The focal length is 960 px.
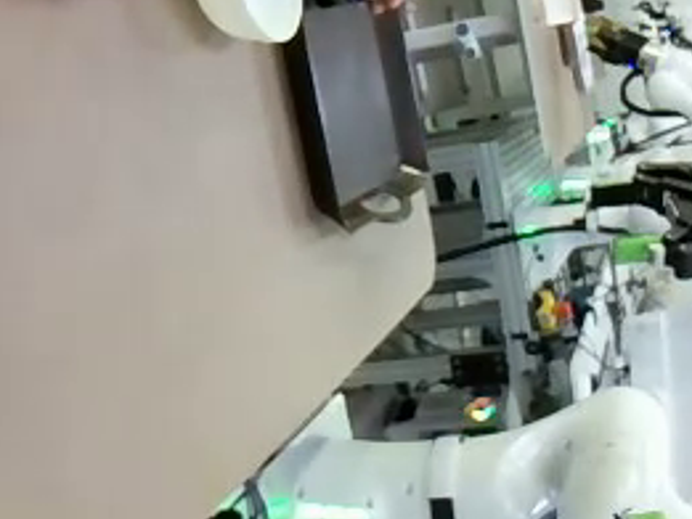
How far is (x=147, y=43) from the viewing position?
63.4 cm

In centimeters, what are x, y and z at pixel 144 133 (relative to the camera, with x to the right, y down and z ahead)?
(-13.3, -8.3, 62.2)

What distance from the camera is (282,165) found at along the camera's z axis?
32.20 inches

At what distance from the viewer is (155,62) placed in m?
0.64

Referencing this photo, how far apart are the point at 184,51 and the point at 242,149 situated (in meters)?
0.10

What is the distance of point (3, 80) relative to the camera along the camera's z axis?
49.2cm

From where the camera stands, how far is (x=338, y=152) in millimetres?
847

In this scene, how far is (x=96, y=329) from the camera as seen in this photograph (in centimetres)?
55.1

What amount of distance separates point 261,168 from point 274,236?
0.06 meters

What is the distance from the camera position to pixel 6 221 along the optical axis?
1.584 ft

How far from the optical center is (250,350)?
2.384ft

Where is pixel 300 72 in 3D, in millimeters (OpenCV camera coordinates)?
(-40, -165, 840)

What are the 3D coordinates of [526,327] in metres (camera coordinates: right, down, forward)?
(0.481, 0.183, 2.536)

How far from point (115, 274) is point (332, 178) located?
0.30m

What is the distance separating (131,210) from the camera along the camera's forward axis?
59.7 centimetres
